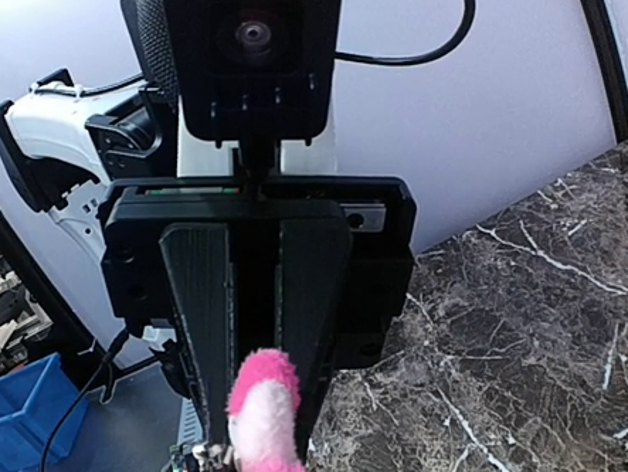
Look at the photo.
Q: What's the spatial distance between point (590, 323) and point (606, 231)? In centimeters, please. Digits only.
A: 16.5
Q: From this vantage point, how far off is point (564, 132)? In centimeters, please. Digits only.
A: 74.5
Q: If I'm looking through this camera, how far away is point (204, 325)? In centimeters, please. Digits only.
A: 11.5
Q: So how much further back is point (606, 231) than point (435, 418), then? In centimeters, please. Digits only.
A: 10.6
